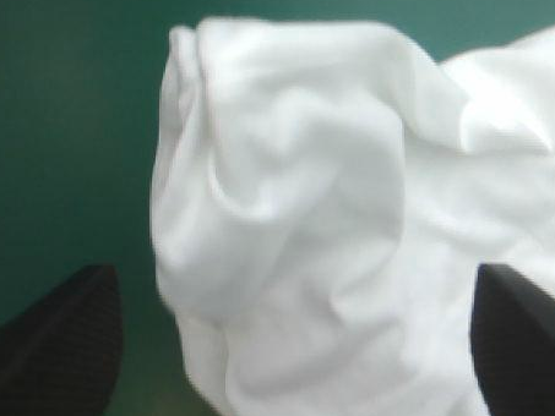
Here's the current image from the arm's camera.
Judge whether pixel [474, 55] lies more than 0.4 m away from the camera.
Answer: no
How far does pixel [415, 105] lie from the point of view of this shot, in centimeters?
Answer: approximately 23 cm
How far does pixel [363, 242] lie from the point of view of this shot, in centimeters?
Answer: approximately 23 cm
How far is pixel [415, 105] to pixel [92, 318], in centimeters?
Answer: approximately 16 cm
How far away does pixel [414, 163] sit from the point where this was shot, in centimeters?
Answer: approximately 23 cm
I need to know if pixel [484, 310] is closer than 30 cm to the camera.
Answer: yes
